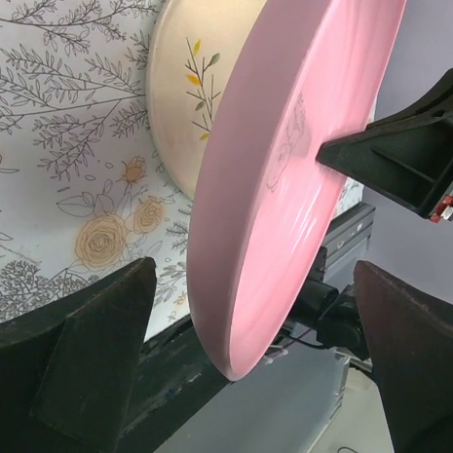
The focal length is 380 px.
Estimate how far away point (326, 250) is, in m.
0.606
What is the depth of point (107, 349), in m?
0.106
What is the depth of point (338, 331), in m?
0.440
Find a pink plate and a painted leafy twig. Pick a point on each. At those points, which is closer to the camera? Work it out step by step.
Pink plate: pixel (270, 148), depth ≈ 9.4 cm
Painted leafy twig: pixel (205, 94), depth ≈ 29.6 cm
Comparison: 9.4 < 29.6
Answer: pink plate
